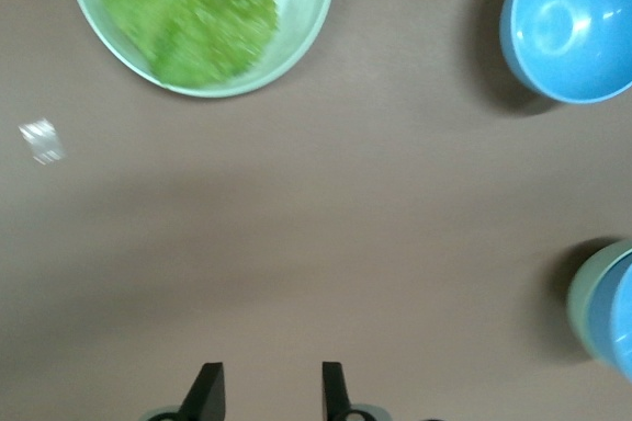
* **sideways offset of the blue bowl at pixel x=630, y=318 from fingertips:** 352 millimetres to the right
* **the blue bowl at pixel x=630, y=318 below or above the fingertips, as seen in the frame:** above
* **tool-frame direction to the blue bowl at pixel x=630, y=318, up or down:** down
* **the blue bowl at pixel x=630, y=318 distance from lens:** 436 millimetres
